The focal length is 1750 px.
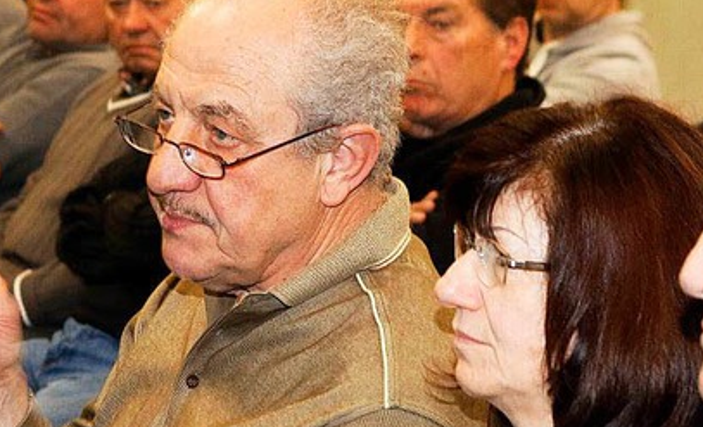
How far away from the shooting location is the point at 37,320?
4202 millimetres

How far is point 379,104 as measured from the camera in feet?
8.32

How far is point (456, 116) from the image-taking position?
3.76m

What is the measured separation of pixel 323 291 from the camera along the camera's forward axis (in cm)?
244

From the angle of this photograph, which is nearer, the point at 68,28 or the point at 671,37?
the point at 68,28

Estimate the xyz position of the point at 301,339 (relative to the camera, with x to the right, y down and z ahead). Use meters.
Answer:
(-0.07, 0.17, 2.42)

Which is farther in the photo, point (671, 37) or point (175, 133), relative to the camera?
point (671, 37)

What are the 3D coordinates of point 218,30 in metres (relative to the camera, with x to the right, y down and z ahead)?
(-0.19, -0.26, 2.47)

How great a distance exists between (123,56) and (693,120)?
2.72m

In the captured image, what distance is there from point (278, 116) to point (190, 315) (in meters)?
0.40

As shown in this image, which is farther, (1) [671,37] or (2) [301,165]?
(1) [671,37]

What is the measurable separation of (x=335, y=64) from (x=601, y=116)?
492mm

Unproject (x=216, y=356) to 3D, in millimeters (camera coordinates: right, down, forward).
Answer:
(-191, 204, 2482)

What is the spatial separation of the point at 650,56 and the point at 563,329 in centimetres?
332

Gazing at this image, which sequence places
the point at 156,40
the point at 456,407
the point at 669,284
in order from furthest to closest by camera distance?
the point at 156,40, the point at 456,407, the point at 669,284

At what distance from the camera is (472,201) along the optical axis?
2.15m

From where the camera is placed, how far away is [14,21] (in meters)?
6.13

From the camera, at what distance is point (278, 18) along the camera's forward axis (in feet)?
8.06

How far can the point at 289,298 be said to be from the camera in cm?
241

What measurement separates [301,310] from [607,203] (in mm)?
574

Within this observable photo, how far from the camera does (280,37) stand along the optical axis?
2446mm

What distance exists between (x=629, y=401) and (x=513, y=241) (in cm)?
24

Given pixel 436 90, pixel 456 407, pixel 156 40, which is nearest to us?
pixel 456 407
